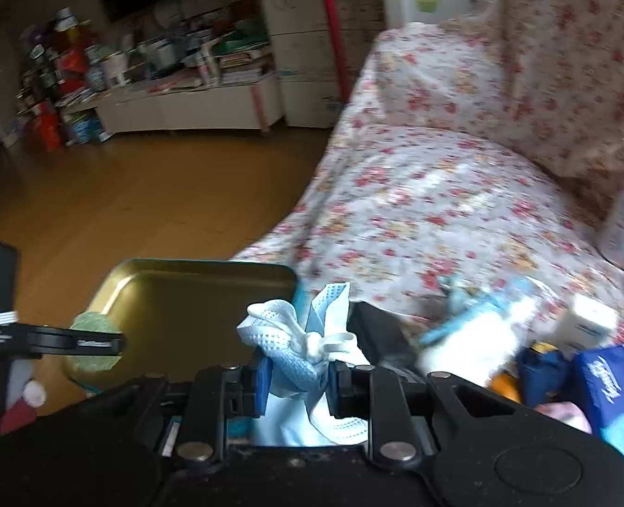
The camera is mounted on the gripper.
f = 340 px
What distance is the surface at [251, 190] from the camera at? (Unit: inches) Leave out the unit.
53
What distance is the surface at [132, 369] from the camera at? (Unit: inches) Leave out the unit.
15
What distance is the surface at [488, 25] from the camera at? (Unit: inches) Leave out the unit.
23
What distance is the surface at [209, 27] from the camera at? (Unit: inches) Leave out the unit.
74
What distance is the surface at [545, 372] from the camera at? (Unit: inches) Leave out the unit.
9
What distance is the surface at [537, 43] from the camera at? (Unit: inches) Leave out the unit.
19
